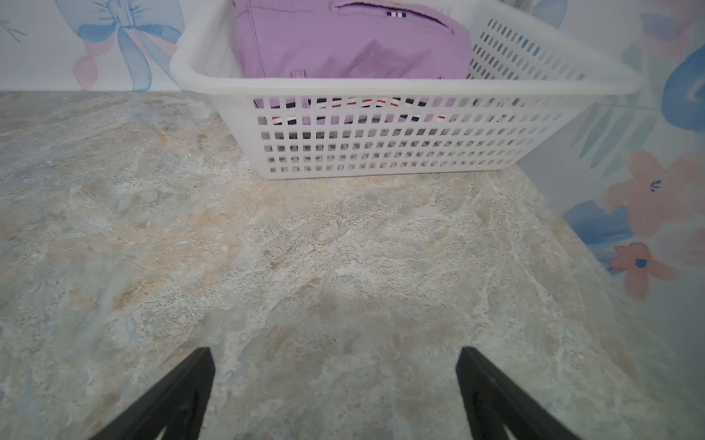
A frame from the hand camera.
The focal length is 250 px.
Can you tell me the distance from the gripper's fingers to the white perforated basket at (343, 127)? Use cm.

roughly 15.5 cm

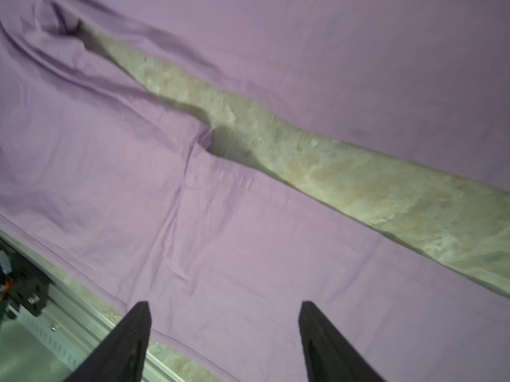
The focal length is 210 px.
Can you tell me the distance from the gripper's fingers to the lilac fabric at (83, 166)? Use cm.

roughly 24.9 cm

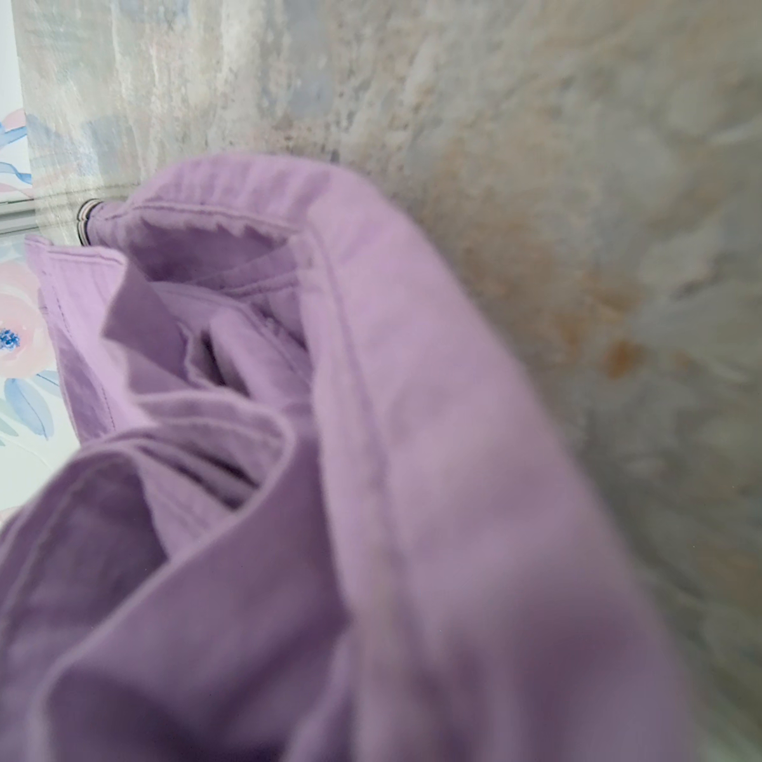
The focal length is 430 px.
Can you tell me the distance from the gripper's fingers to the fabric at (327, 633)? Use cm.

roughly 3.3 cm

